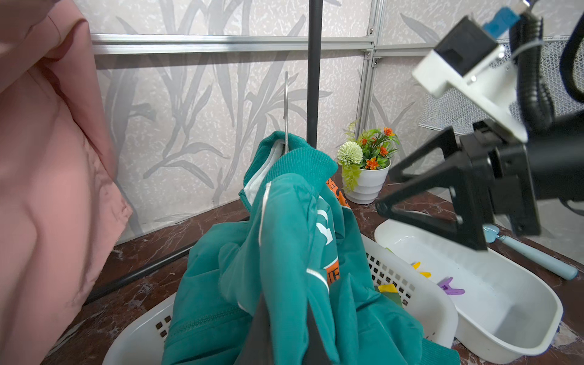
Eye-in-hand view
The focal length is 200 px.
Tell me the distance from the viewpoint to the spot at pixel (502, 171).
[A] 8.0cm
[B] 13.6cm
[B] 13.6cm
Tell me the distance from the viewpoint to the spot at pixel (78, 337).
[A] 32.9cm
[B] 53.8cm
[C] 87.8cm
[A] 32.9cm
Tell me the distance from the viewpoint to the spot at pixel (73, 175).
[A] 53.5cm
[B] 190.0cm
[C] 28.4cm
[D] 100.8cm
[C] 28.4cm
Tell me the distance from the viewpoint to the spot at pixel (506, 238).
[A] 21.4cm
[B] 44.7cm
[B] 44.7cm
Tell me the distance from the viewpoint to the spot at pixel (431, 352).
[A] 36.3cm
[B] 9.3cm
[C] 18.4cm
[C] 18.4cm
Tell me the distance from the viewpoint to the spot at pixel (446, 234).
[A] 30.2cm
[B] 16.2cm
[B] 16.2cm
